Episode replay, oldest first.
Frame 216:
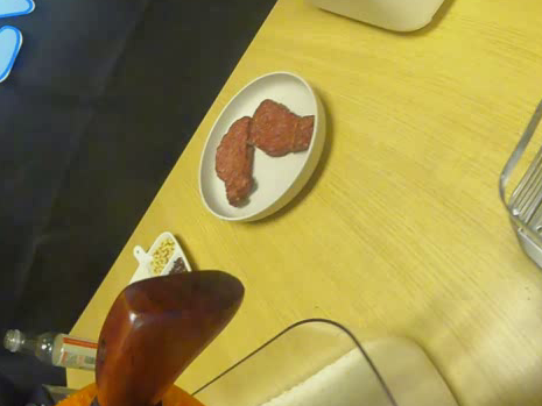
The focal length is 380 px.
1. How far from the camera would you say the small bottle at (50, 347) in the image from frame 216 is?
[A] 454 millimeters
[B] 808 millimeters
A
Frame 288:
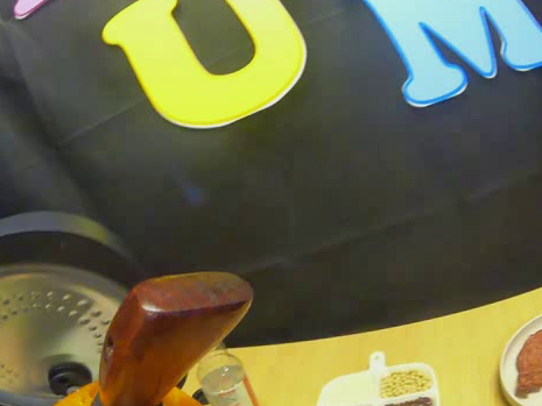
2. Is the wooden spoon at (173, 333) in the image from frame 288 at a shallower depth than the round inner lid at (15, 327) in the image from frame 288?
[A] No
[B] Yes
B
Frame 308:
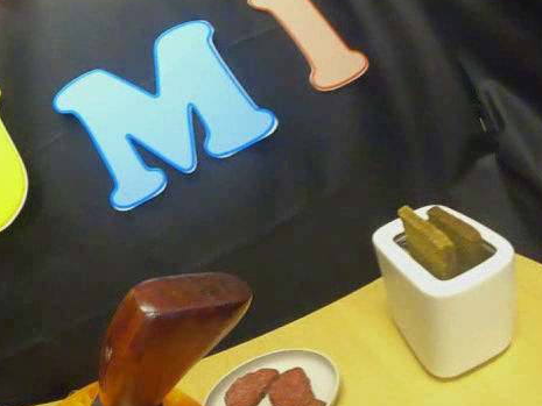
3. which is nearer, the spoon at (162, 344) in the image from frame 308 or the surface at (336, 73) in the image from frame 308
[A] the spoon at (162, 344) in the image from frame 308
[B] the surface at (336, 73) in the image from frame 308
A
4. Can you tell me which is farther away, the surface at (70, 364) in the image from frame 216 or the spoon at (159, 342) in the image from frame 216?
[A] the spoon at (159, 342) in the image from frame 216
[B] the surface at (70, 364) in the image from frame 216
B
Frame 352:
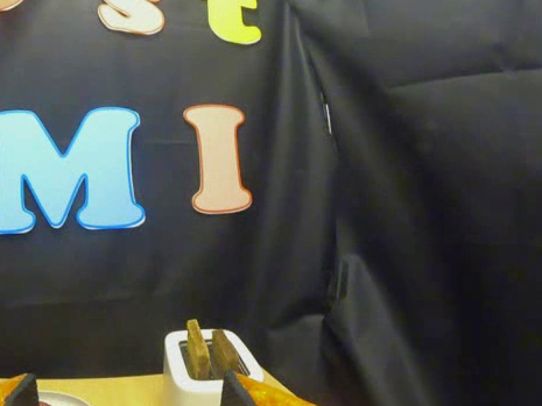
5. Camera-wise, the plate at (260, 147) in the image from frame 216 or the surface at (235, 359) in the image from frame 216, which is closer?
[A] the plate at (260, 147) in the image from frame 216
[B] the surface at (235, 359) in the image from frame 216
B
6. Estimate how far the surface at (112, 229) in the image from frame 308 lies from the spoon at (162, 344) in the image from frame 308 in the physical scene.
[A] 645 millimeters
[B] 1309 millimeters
A
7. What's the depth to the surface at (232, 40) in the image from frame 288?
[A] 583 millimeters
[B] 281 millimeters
A
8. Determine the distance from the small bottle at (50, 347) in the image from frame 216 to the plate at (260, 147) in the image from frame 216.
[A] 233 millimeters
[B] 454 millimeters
B
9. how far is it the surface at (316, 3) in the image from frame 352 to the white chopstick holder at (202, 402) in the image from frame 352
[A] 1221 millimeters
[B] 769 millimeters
A
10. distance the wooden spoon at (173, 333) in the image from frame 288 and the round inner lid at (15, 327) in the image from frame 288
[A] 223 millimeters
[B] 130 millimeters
A
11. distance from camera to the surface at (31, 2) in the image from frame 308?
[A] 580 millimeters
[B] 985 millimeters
A
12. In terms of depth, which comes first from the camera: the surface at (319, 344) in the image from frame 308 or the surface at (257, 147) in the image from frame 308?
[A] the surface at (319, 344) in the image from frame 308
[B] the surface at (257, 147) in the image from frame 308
A
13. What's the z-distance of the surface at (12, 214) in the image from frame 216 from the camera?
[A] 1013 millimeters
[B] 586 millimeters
B
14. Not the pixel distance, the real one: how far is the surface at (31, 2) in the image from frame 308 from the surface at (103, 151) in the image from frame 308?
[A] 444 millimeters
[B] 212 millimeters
A
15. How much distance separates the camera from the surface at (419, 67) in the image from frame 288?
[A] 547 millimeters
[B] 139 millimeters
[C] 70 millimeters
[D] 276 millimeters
A
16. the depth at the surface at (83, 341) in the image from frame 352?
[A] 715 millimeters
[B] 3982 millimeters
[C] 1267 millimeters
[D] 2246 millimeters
A
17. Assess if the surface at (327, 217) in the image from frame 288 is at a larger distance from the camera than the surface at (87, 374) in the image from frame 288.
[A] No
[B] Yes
B
